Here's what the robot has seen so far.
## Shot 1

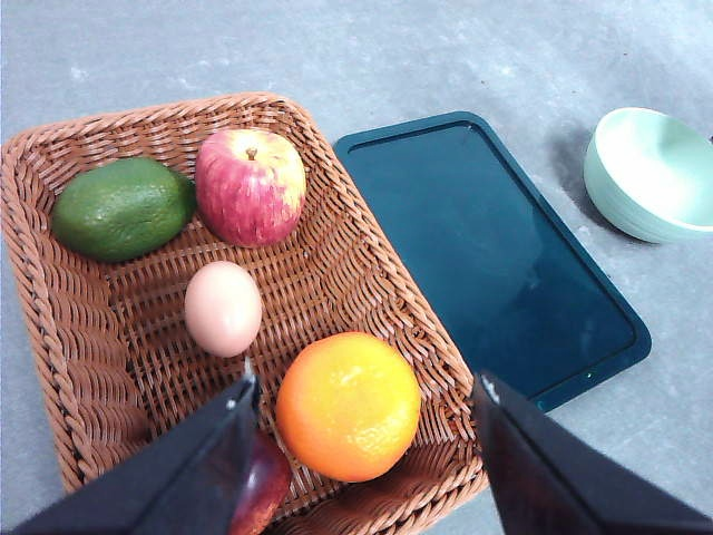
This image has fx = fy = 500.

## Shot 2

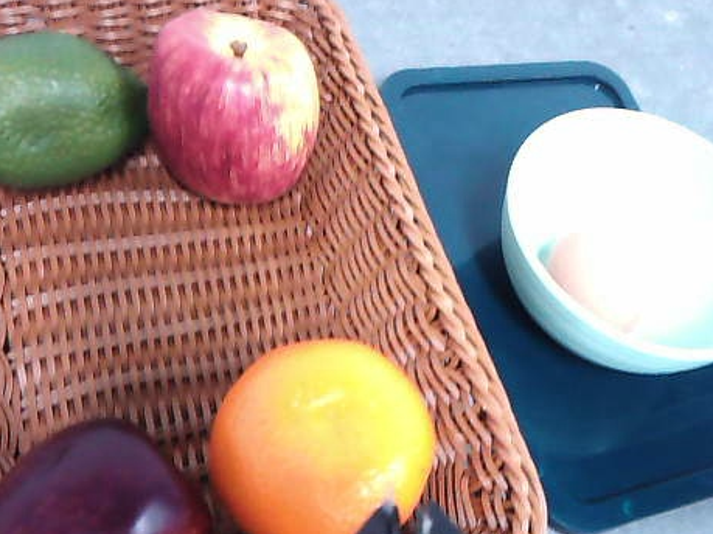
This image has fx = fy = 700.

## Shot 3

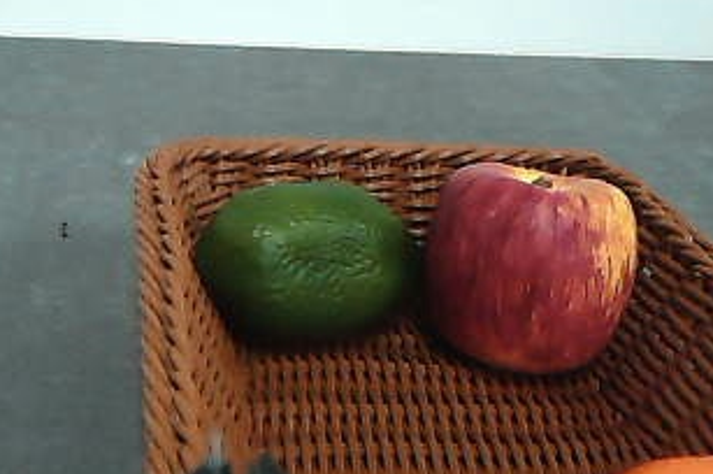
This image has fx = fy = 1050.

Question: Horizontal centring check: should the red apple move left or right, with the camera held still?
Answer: left

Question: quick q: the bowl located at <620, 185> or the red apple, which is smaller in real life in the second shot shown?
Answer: red apple

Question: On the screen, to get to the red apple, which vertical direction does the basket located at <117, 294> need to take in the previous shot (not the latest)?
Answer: up

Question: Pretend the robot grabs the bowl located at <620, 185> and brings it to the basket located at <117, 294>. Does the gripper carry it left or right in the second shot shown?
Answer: left

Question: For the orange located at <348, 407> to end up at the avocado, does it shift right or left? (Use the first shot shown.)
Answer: left

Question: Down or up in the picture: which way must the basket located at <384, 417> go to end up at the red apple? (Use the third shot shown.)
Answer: up

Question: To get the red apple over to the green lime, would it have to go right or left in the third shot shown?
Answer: left

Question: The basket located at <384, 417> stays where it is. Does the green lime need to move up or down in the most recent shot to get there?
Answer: down

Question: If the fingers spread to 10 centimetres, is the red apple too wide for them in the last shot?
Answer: No.

